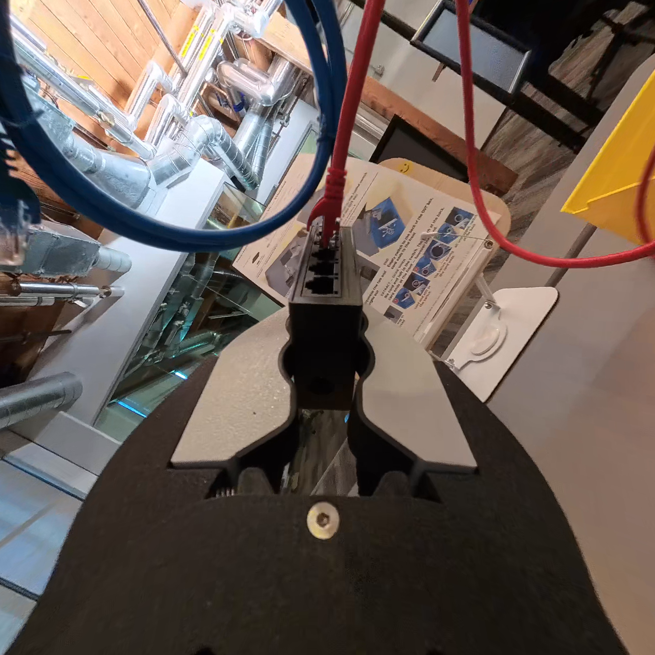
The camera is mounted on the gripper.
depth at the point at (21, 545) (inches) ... 82.0
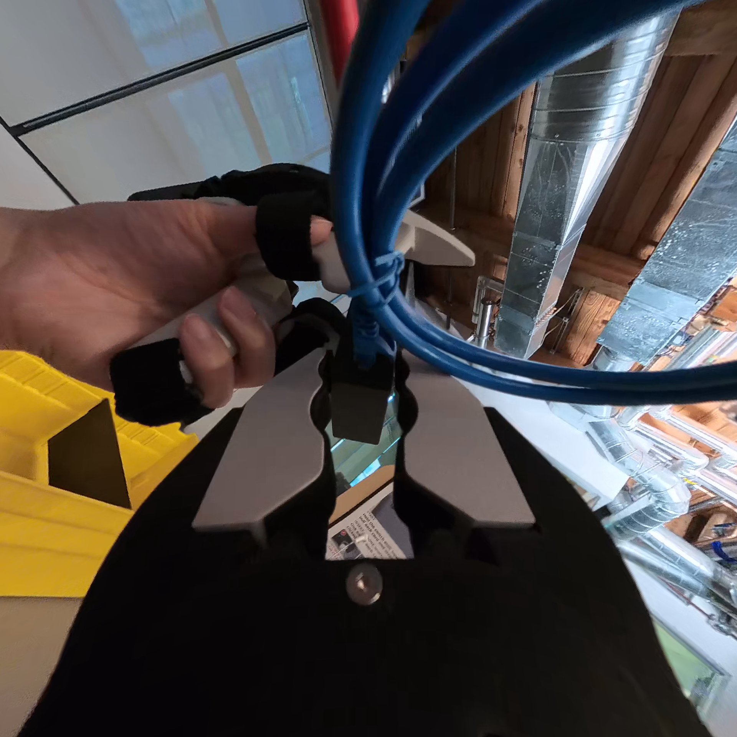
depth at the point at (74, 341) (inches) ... 4.5
